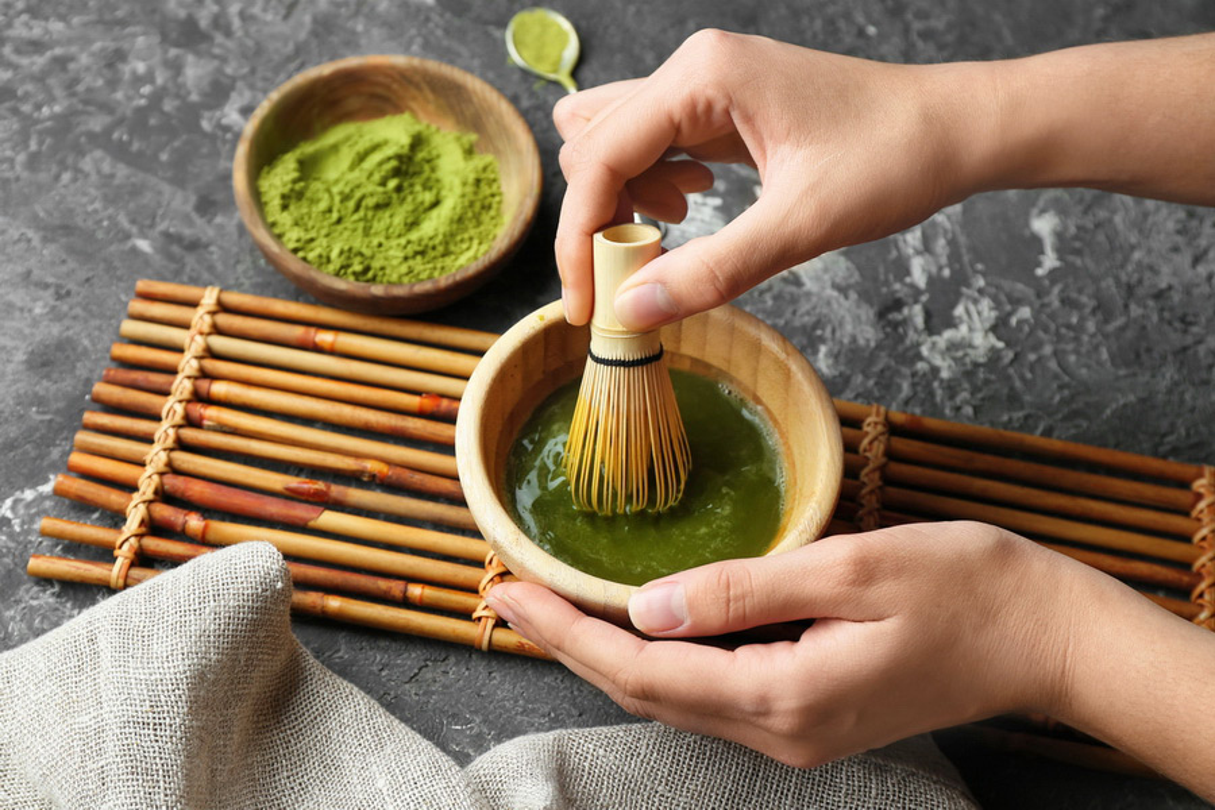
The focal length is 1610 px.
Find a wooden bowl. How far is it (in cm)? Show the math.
Pixel: (686, 350)
Endpoints: (456, 447), (834, 409)
Apparent size = √((834 - 456)² + (447 - 409)²) = 380 px
Physical size ≈ 10.8 cm
Depth = focal length · physical size / apparent size = 1610 · 10.8 / 380 = 45.8 cm
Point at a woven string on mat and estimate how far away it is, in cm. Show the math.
Pixel: (164, 440)
Endpoints: (115, 589), (215, 286)
Apparent size = √((215 - 115)² + (589 - 286)²) = 319 px
Physical size ≈ 10.2 cm
Depth = focal length · physical size / apparent size = 1610 · 10.2 / 319 = 51.5 cm
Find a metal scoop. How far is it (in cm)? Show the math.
Pixel: (566, 53)
Endpoints: (515, 15), (577, 91)
Apparent size = √((577 - 515)² + (91 - 15)²) = 98 px
Physical size ≈ 3.7 cm
Depth = focal length · physical size / apparent size = 1610 · 3.7 / 98 = 60.8 cm
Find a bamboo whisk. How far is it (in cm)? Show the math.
Pixel: (624, 397)
Endpoints: (621, 227), (627, 510)
Apparent size = √((627 - 621)² + (510 - 227)²) = 283 px
Physical size ≈ 8.1 cm
Depth = focal length · physical size / apparent size = 1610 · 8.1 / 283 = 46.1 cm
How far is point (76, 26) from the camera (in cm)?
61.9
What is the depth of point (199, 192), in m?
0.582
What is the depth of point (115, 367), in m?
0.540
